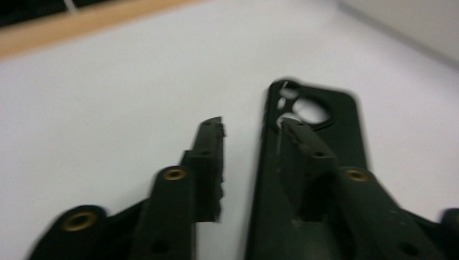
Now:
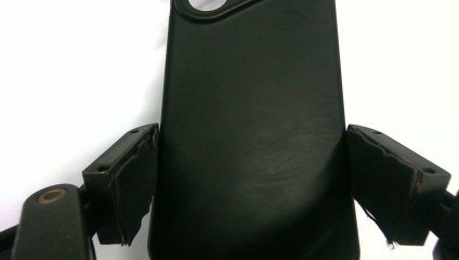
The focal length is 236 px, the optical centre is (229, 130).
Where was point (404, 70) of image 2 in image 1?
[432, 158]
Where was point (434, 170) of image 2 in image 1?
on the gripper
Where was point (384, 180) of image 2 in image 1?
on the gripper
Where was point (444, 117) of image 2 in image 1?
out of view
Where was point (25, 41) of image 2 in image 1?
[141, 104]
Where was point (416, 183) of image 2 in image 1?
on the gripper
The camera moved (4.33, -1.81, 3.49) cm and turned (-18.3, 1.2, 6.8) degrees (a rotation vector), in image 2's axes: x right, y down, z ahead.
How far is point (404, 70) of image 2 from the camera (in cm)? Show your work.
Same point in image 1: (432, 158)
Lens distortion: small
Corrected for the turn = (432, 158) rotated by (18.3, -1.2, -6.8) degrees = (427, 58)
Disparity in x = 427 - 404 = 23 px
Pixels from centre = 427 - 229 = 198 px
Depth = (focal length * move right - pixels from centre * move ahead) / disparity = (236 * 4.33 - 198 * 3.49) / 23 = (1021.88 - 691.02) / 23 = 330.86 / 23 = 14.4 cm
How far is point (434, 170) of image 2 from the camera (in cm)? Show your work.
Same point in image 1: it moves with the camera, so can't triangulate
Depth: about 6.2 cm
